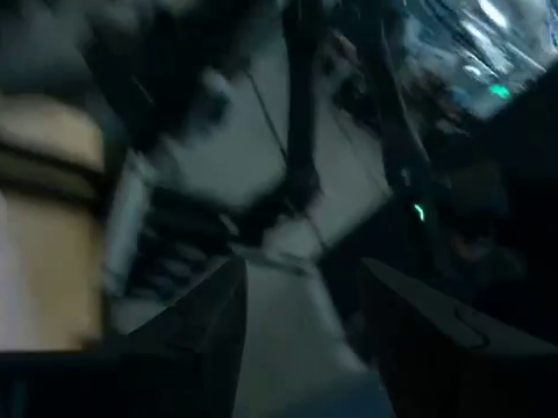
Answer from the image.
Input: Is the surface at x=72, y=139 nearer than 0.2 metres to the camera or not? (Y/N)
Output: N
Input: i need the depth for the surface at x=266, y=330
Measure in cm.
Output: about 167.5 centimetres
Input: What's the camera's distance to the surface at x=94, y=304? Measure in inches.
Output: about 15.1 inches
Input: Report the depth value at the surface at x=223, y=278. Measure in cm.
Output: about 8.9 centimetres
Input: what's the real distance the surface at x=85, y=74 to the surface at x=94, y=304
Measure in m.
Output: about 0.232 metres
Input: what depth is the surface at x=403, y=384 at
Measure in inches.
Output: about 3.2 inches
